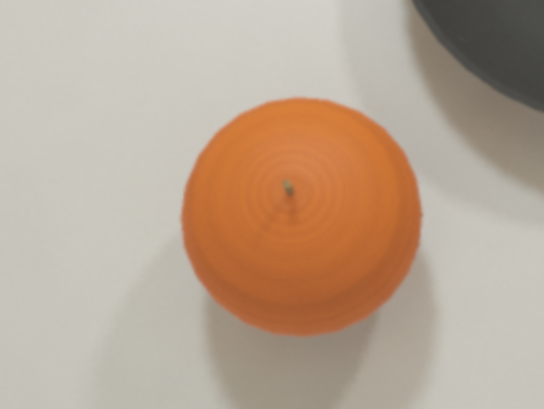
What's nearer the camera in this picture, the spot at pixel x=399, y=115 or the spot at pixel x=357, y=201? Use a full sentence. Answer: In the comparison between the spot at pixel x=399, y=115 and the spot at pixel x=357, y=201, the closer to the camera is the spot at pixel x=357, y=201.
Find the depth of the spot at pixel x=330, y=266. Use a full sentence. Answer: The distance between the lens and the spot at pixel x=330, y=266 is 16.7 in.
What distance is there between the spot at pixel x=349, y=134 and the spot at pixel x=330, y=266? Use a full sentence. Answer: The direct distance between the spot at pixel x=349, y=134 and the spot at pixel x=330, y=266 works out to 1.6 in.
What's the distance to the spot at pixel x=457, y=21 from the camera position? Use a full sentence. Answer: In camera coordinates, the spot at pixel x=457, y=21 has a depth of 18.9 in.
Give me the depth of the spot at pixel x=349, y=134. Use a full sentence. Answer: In camera coordinates, the spot at pixel x=349, y=134 has a depth of 17.0 in.
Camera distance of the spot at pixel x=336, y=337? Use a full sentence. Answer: Relative to the camera, the spot at pixel x=336, y=337 sits at a depth of 19.0 in.
